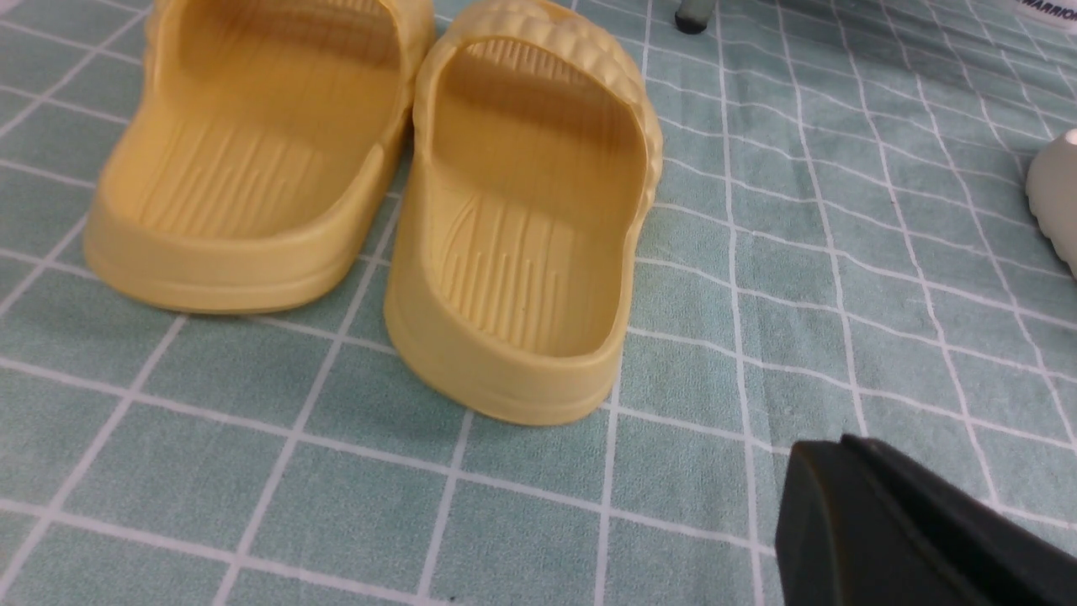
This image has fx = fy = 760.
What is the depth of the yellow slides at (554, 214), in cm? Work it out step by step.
Physical size ≈ 9.1 cm
Endpoints: (406, 193), (642, 228)
Size in pixels = √((642 − 406)² + (228 − 193)²) = 239 px
Distance = focal length × physical size ÷ size in pixels = 760 × 9.1 ÷ 239 = 28.9 cm
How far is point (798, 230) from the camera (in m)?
0.358
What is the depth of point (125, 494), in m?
0.201
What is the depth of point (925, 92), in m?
0.505
